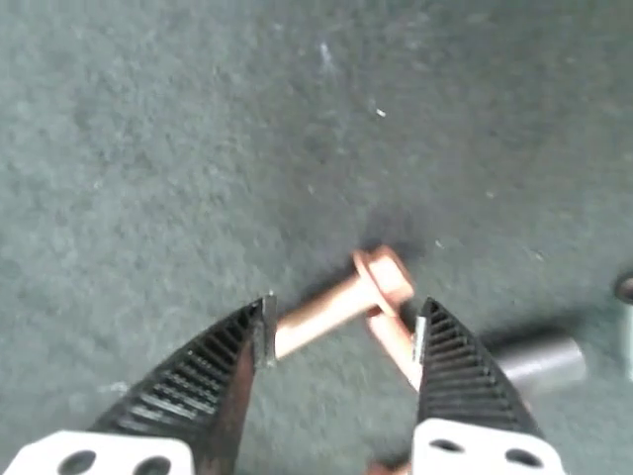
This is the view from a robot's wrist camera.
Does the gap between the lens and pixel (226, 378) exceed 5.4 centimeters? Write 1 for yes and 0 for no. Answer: 1
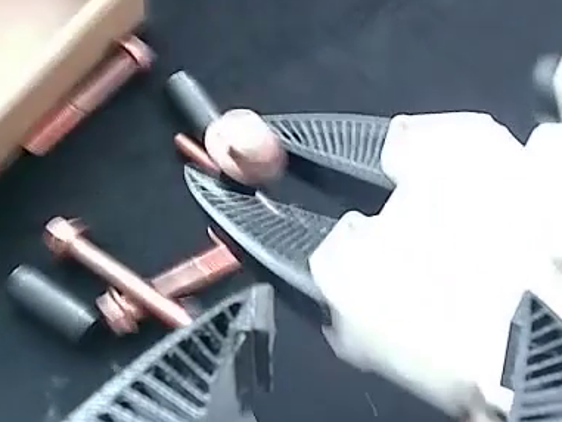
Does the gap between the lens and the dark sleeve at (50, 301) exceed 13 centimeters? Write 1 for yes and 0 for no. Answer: 1
